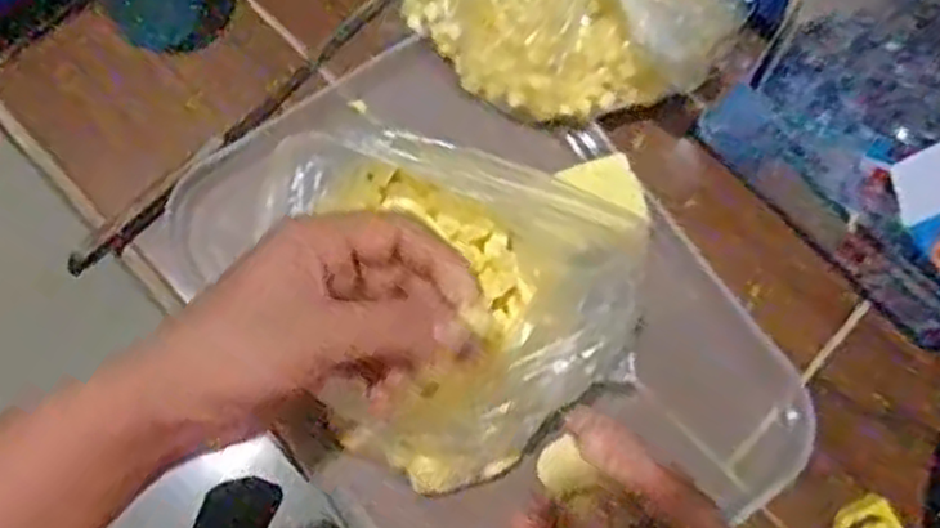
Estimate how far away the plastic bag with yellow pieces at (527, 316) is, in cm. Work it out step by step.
Opposite edges: (256, 228), (648, 228)
Physical span ≈ 18.8 cm
Apparent span = 648 - 256 = 392 px
Focal length ≈ 920 px
Depth = focal length · physical span / apparent span = 920 · 18.8 / 392 = 44.1 cm
